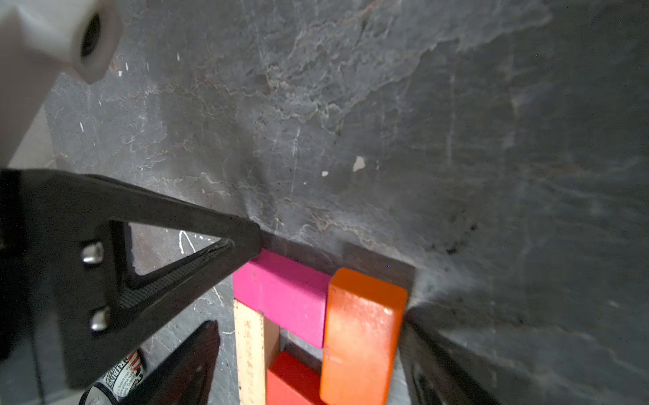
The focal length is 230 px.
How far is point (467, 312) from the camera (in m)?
0.082
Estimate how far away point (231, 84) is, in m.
0.121
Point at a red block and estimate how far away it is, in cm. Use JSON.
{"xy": [291, 378], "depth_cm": 12.5}
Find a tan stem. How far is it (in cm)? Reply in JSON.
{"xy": [247, 351], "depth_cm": 13.6}
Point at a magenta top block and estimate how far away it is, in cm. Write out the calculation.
Pixel: (280, 291)
Edge pixels: (271, 321), (304, 265)
Apparent size = √((304 − 271)² + (321 − 265)²) = 65 px
Physical size ≈ 3.2 cm
Distance from the camera = focal length × physical size / apparent size = 230 × 3.2 / 65 = 11.3 cm
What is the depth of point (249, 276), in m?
0.120
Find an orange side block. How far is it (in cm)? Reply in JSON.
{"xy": [362, 325], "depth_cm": 8.9}
